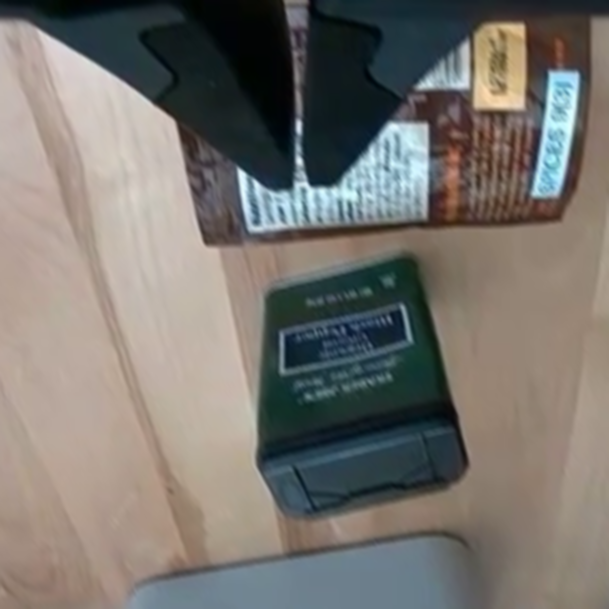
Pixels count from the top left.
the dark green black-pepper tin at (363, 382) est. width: 57 mm
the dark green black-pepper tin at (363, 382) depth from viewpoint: 205 mm
